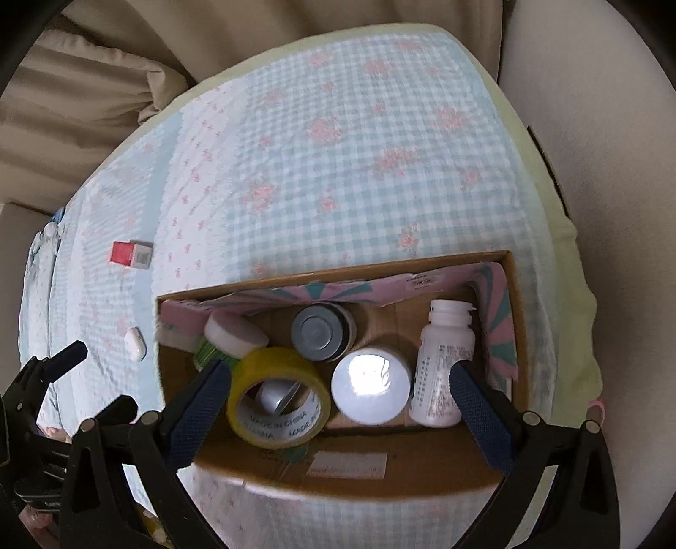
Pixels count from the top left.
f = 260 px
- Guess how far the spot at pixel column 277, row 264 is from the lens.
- 27.0 centimetres.
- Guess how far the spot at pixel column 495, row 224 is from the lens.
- 21.6 centimetres.
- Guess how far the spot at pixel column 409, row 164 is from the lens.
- 24.7 centimetres.
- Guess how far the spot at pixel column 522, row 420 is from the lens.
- 5.9 centimetres.
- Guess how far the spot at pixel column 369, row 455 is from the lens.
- 17.8 centimetres.
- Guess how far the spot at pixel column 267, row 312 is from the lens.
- 25.9 centimetres.
